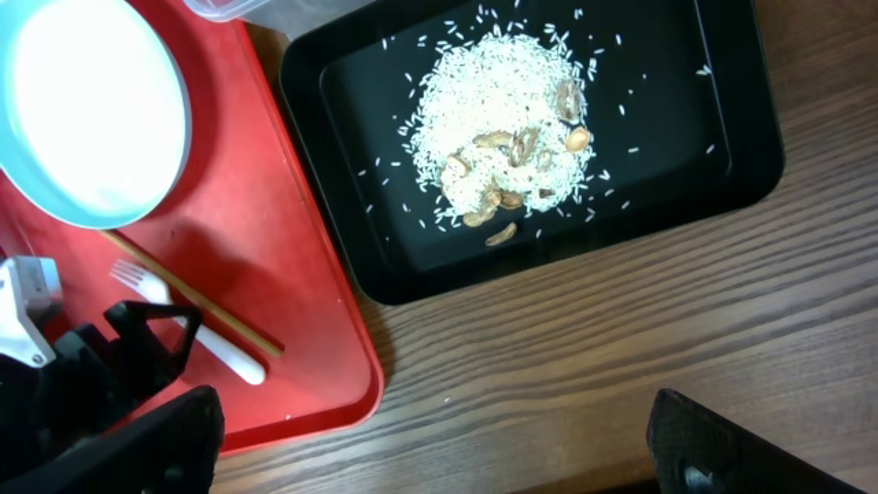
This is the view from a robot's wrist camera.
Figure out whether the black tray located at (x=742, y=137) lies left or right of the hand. right
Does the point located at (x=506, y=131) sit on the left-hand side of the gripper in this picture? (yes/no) no
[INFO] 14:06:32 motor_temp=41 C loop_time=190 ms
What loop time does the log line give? 190 ms
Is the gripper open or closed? The gripper is open.
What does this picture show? It shows a wooden surface with a black tray holding a pile of white rice-like grains and some brown pieces, beside a red tray with a pale blue and white dish, a white fork and a thin wooden stick.
